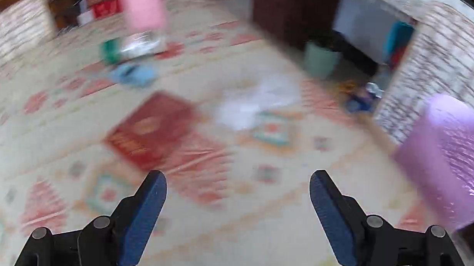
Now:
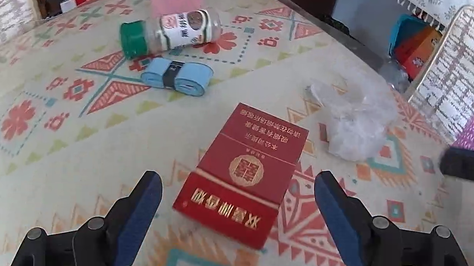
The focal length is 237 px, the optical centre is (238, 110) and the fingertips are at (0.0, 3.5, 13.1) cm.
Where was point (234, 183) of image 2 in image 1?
[135, 131]
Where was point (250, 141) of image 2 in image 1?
[155, 110]
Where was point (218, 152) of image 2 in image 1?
[135, 115]
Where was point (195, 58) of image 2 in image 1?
[150, 63]
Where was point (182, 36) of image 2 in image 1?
[143, 48]
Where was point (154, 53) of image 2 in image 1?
[127, 60]
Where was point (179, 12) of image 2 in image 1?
[146, 30]
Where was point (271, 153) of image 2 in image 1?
[164, 117]
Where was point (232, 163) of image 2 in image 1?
[139, 121]
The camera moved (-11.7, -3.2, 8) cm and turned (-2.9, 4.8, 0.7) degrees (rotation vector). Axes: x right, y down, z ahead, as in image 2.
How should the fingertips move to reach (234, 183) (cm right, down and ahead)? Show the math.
Same point in image 1: (135, 131)
Lens distortion: too large to triangulate
Depth ≈ 13.4 cm
Right of the camera = (x - centre x) · depth / focal length = (234 - 238) · 13.4 / 237 = -0.2 cm
Down from the camera = (y - centre y) · depth / focal length = (183 - 110) · 13.4 / 237 = 4.1 cm
Offset = (right, down, depth) - fingertips = (-0.2, 4.1, 13.4) - (0.0, 3.5, 13.1) = (-0.2, 0.6, 0.3) cm
Between the fingers? yes
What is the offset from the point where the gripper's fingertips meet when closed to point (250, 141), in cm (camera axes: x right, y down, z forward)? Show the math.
Same point in image 1: (155, 110)
Lens distortion: small
With the camera's turn undone = (155, 110) rotated by (2.9, -4.8, -0.7) degrees = (132, 99)
Parallax in x = 132 - 250 = -118 px
Pixels from centre = 132 - 238 = -106 px
Depth = (focal length · move right - pixels from centre · move ahead) / parallax = (237 · (-11.7) - (-106) · 8) / (-118) = (-2772.9 - (-848)) / (-118) = -1924.9 / (-118) = 16.3 cm
Right of the camera = (x - centre x) · depth / focal length = (250 - 238) · 16.3 / 237 = 0.8 cm
Down from the camera = (y - centre y) · depth / focal length = (141 - 110) · 16.3 / 237 = 2.1 cm
Offset = (right, down, depth) - fingertips = (0.8, 2.1, 16.3) - (0.0, 3.5, 13.1) = (0.8, -1.4, 3.2) cm
Between the fingers? no
